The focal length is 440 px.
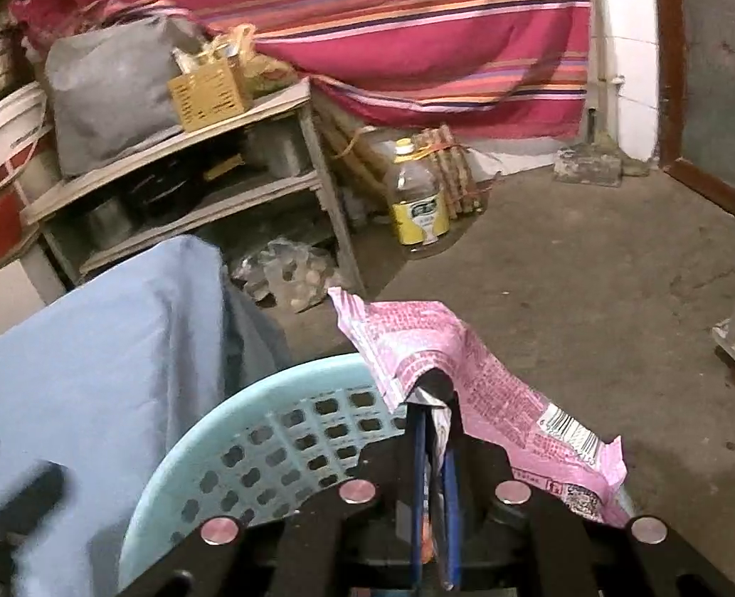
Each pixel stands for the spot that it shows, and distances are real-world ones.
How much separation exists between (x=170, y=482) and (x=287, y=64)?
3.741 feet

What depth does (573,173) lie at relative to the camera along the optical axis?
1.406m

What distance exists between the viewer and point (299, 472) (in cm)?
28.8

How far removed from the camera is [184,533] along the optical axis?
214 millimetres

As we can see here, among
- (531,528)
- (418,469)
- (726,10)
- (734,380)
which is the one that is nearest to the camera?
(531,528)

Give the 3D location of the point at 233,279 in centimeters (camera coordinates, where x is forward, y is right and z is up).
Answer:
(116.7, -36.8, 5.0)

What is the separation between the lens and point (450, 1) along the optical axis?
1.062 metres

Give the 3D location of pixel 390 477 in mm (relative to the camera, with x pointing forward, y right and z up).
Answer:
(85, 4, -37)

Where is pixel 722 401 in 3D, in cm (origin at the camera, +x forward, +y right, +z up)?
(62.9, 67.9, -20.5)

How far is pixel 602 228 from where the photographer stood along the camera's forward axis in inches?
45.49

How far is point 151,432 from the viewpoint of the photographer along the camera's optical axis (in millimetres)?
283

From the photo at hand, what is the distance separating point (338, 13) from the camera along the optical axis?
105.5 centimetres

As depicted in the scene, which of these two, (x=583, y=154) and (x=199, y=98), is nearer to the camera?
(x=199, y=98)

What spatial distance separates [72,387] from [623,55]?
1.775 m

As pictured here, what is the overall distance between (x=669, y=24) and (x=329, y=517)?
1594 millimetres

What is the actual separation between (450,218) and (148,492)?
1.182 metres

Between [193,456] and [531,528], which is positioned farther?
[193,456]

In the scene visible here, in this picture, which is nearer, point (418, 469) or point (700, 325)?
point (418, 469)

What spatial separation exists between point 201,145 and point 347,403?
95.2 cm

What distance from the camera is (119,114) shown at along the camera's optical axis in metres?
0.856

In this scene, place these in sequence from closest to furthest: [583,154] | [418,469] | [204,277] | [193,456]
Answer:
[418,469]
[193,456]
[204,277]
[583,154]

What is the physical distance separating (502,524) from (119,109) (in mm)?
1105

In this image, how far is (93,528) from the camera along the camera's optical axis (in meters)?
0.223
